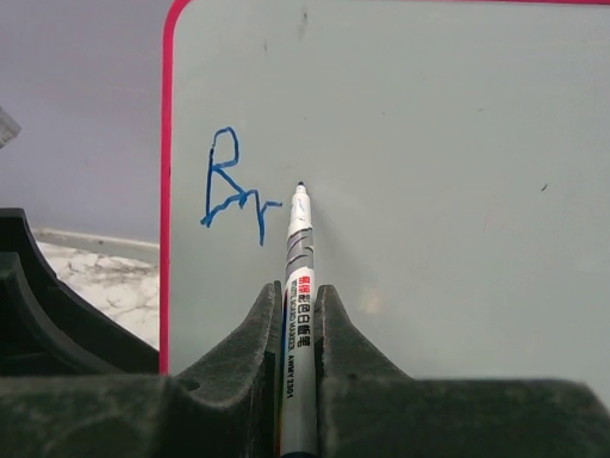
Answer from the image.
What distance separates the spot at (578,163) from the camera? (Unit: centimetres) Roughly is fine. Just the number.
16
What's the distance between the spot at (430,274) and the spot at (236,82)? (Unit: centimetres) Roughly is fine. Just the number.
12
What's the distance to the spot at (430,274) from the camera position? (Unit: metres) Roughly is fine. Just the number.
0.19
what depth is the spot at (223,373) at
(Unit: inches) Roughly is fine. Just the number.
3
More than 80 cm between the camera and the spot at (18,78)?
No
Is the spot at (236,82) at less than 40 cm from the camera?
Yes
